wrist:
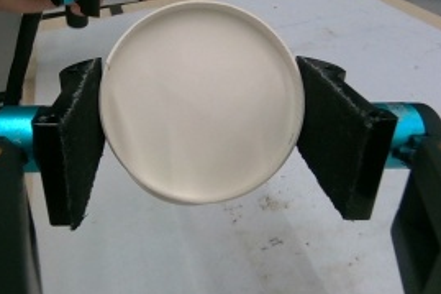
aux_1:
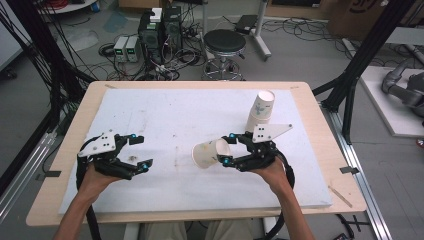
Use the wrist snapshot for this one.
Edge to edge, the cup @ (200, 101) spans 0.054 m.
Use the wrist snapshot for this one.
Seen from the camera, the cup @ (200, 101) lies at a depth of 0.096 m.
